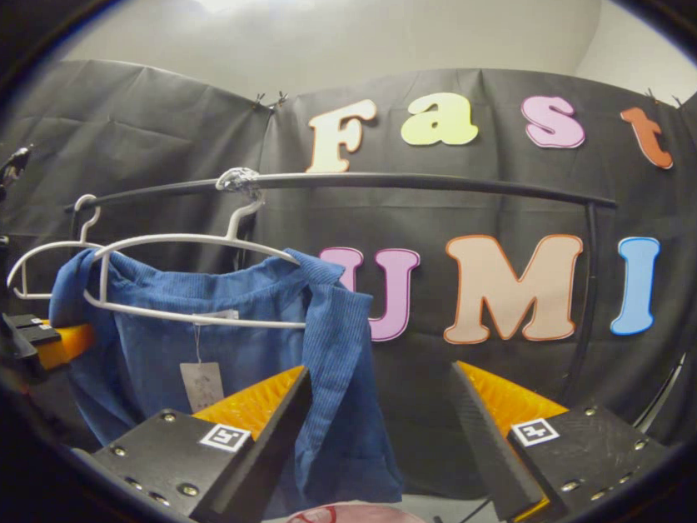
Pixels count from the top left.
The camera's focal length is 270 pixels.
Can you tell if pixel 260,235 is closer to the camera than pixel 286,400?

No.

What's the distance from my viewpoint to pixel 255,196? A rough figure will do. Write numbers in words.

Twenty-nine centimetres.

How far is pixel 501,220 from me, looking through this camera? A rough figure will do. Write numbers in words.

Fifty-nine centimetres.

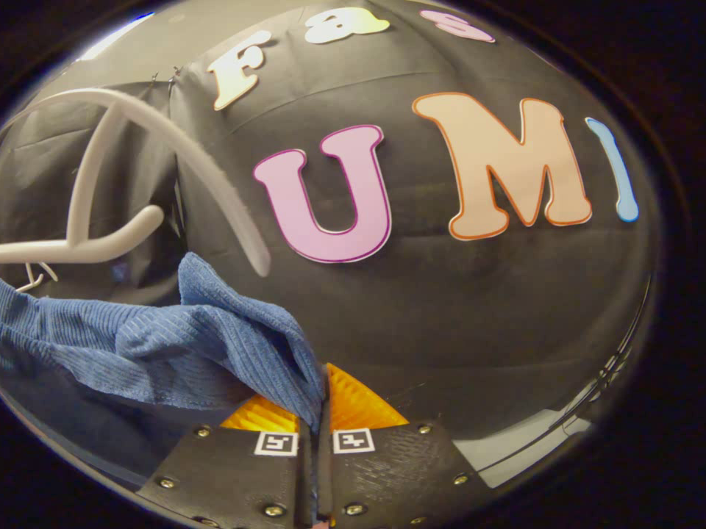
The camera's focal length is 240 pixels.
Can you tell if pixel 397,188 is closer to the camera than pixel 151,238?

Yes.

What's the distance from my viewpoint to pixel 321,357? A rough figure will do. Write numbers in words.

Fifty-five centimetres.

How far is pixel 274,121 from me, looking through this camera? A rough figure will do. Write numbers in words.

Forty-four centimetres.

